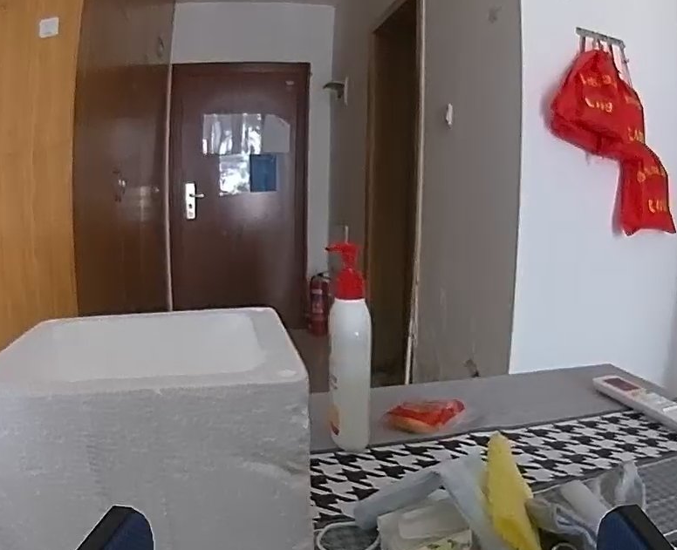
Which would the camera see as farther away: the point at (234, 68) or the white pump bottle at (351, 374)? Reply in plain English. In terms of distance to the camera, between the point at (234, 68) and the white pump bottle at (351, 374) the larger belongs to the point at (234, 68).
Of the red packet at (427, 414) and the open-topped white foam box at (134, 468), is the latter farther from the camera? No.
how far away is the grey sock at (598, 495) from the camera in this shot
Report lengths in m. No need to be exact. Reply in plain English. Seen from the camera, the grey sock at (598, 495) lies at a depth of 0.39m.
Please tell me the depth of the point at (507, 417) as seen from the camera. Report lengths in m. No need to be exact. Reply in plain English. The camera is separated from the point at (507, 417) by 0.58m.
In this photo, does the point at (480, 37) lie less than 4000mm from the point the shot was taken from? Yes.
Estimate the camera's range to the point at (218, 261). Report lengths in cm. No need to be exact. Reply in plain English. Seen from the camera, the point at (218, 261) lies at a depth of 392cm.
